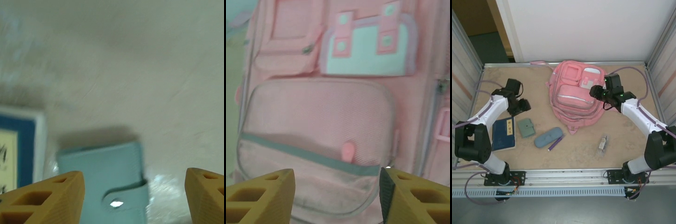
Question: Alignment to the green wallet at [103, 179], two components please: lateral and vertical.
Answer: Go 26 millimetres left and 54 millimetres down.

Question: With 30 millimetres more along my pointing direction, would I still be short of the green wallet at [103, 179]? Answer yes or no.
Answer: yes

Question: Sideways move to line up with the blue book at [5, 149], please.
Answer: Estimate: 99 millimetres left.

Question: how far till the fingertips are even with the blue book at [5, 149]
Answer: 42 millimetres forward.

